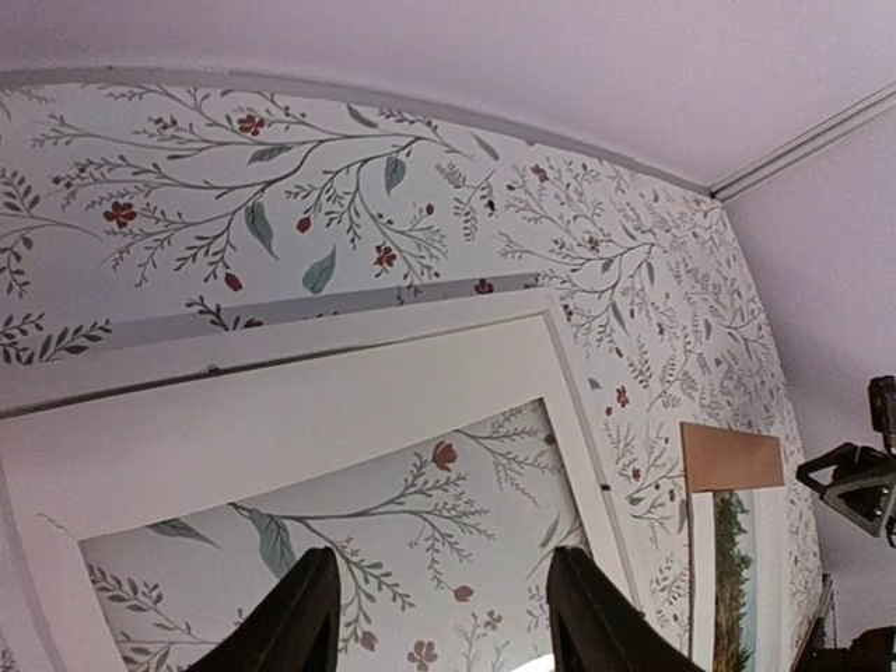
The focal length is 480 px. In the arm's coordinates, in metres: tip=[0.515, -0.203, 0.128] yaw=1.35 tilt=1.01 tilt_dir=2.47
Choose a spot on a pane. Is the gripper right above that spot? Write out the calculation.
Pane: at (443, 528)
Where the gripper would land: (288, 543)
Offset right in the picture: about 0.080 m
Offset up in the picture: about 0.011 m
Picture right, in the arm's axes = (cos(yaw), sin(yaw)) = (cos(1.35), sin(1.35)) = (0.219, 0.976)
Picture up, in the arm's axes = (-sin(yaw), cos(yaw)) = (-0.976, 0.219)
Move = offset right * picture right + offset up * picture up = 0.080 * (0.219, 0.976) + 0.011 * (-0.976, 0.219) = (0.007, 0.080) m
Goal = tip + move = (0.515, -0.203) + (0.007, 0.080) = (0.522, -0.123) m
Distance to move = sqrt(0.007^2 + 0.080^2) = 0.080 m
Lined up (within 0.02 m)? 0.080 >= 0.02, so no
